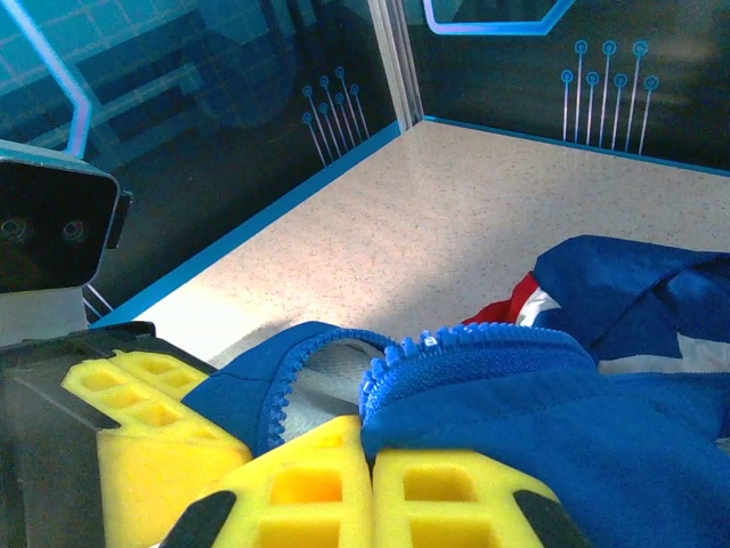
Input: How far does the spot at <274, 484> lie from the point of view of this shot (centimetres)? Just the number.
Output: 7
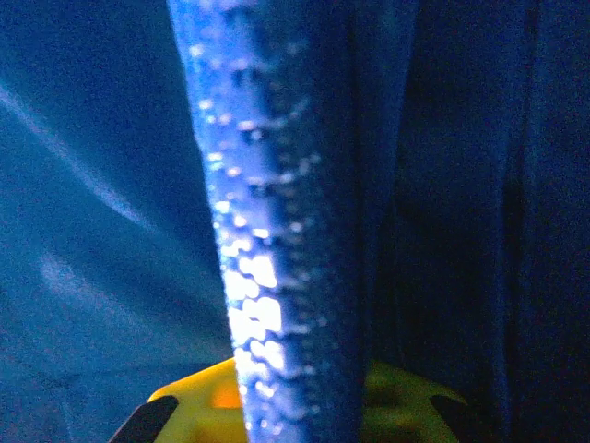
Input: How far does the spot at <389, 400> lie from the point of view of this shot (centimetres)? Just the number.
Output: 7
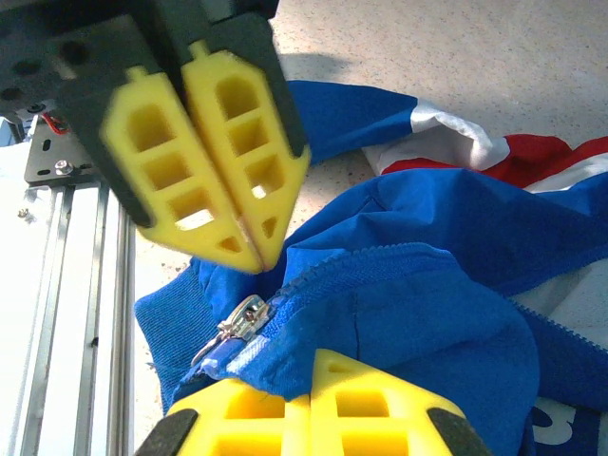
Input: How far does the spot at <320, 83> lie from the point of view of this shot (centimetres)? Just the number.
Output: 36
